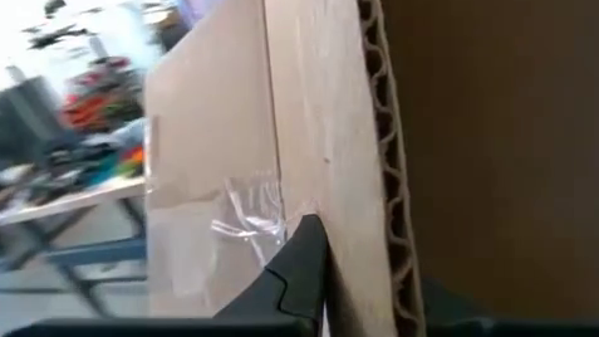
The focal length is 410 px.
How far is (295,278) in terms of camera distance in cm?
7.0

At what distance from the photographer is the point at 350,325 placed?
0.086 metres

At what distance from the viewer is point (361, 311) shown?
82mm

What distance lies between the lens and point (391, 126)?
7.0 cm

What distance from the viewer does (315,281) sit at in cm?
7.0

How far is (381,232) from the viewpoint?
6.8cm

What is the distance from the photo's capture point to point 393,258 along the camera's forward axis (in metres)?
0.067

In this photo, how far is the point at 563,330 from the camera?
35 mm

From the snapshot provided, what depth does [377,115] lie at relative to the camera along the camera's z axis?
69mm
